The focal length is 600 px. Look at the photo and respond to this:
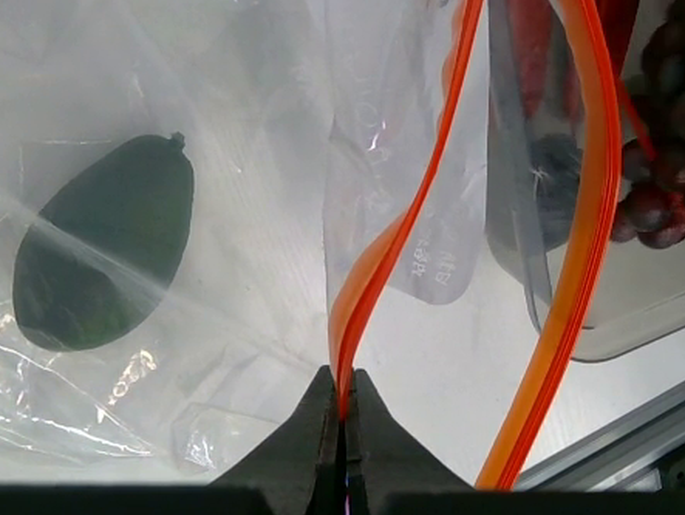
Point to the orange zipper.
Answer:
[374,257]

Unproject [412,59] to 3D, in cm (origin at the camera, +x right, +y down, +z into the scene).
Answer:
(3.4, -9.6, 30.0)

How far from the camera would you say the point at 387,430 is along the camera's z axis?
10.0 centimetres

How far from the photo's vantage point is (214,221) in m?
0.297

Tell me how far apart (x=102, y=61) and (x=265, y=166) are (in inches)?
3.27

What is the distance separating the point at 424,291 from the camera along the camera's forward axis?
33.3 cm

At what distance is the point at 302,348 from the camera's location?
1.075 ft

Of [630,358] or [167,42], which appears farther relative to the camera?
[630,358]

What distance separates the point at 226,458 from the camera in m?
0.331

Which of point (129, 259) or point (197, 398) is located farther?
point (197, 398)

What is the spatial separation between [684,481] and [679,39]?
33.1 cm

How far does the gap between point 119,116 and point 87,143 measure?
18 millimetres

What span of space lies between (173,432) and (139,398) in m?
0.026

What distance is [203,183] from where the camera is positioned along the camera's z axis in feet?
0.953

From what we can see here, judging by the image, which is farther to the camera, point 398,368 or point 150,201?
point 398,368

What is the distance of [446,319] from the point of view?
35.2 cm

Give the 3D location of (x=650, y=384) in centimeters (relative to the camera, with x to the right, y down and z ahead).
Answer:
(21.9, 9.0, 41.6)

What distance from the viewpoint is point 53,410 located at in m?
0.293
